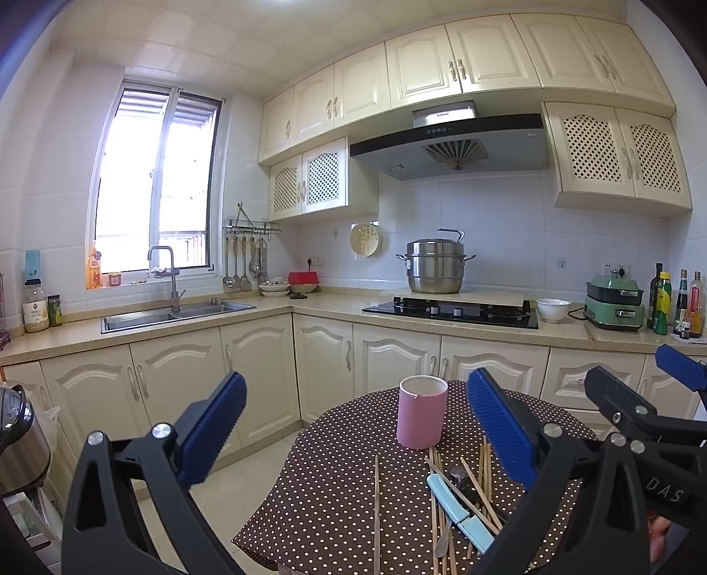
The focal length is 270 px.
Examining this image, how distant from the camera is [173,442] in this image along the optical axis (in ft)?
0.20

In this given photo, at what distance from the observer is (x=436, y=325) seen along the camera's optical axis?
3.147 feet

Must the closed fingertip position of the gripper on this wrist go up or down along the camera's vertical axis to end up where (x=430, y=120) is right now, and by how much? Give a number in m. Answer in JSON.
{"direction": "up", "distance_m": 0.858}

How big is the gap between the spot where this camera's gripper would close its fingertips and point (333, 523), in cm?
27.1

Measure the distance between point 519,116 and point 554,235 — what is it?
0.66m

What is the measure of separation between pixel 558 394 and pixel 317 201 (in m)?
1.60

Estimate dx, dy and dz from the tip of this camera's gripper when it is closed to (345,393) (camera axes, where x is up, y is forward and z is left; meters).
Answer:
(-0.440, 1.143, 0.049)

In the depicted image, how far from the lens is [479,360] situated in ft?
2.86

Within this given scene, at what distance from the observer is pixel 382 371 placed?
1.13 m

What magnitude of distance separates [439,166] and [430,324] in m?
0.89

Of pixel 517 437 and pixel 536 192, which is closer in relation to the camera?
pixel 517 437

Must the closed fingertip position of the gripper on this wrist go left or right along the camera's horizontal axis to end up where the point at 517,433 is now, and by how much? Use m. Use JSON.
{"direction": "right", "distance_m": 0.053}

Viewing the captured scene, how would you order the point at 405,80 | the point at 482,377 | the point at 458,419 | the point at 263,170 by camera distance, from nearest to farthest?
the point at 482,377 < the point at 458,419 < the point at 405,80 < the point at 263,170

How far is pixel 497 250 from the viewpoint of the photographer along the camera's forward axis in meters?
1.29

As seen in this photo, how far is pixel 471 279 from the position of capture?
4.601 feet

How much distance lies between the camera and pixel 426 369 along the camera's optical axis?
1.00 m

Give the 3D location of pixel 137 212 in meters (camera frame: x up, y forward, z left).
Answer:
(0.512, 1.209, 1.336)

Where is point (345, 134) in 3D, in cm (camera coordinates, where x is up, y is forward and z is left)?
(93.8, 137.9, 6.1)

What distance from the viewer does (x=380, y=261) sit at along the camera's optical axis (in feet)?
5.73

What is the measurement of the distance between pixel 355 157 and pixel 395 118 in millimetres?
313

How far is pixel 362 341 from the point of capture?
1.17 metres

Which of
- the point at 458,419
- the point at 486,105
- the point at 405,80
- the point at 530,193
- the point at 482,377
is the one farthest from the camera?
the point at 530,193

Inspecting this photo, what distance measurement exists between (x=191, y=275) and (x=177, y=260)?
157mm

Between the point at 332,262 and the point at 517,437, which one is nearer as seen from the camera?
the point at 517,437

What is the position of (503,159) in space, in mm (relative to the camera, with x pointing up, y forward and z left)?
(680, 1089, -739)

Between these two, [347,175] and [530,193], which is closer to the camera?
[530,193]

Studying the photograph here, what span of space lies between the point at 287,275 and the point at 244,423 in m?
1.19
